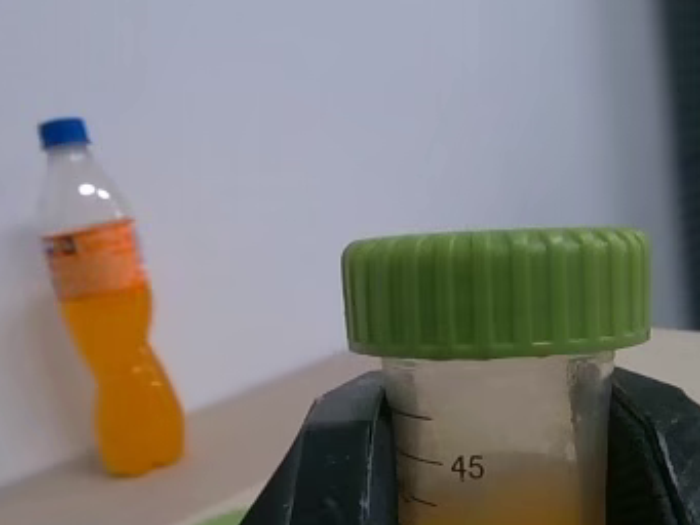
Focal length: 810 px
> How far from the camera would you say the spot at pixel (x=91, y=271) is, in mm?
561mm.
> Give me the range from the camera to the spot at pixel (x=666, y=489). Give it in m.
0.068m.
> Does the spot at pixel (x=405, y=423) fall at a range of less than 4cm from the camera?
No.
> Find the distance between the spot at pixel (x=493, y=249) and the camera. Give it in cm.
7.6cm.
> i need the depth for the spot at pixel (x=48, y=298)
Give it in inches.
24.9in.
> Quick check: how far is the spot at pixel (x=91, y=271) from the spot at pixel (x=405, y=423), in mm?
506mm.
